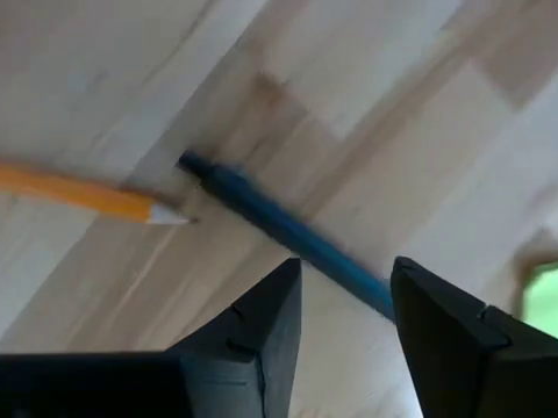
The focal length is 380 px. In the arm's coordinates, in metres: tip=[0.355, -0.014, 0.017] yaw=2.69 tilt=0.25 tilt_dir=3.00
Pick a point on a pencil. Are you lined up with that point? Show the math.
Pencil: pixel (48, 185)
Going straight down, the gripper lands at: (330, 243)
Gap right in the image ≈ -0.084 m
Gap up in the image ≈ 0.025 m
Image right, in the arm's axes = (cos(yaw), sin(yaw)) = (cos(2.69), sin(2.69)) = (-0.900, 0.436)
Image up, in the arm's axes = (-sin(yaw), cos(yaw)) = (-0.436, -0.900)
Move = gap right × image right + gap up × image up = -0.084 × (-0.900, 0.436) + 0.025 × (-0.436, -0.900) = (0.065, -0.059) m
New position = tip + move = (0.355, -0.014) + (0.065, -0.059) = (0.420, -0.073) m
Length of the move = √(0.065² + (-0.059)²) = 0.088 m
Lined up (within 0.02 m)? 0.088 ≥ 0.02, so no
